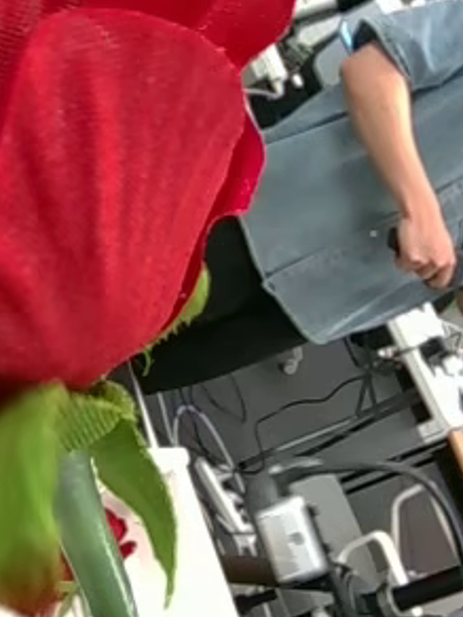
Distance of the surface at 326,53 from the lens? around 2.10 meters
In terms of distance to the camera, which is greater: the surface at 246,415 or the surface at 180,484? the surface at 246,415
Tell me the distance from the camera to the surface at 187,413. around 2.85 meters
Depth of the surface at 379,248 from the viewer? around 1.43 meters
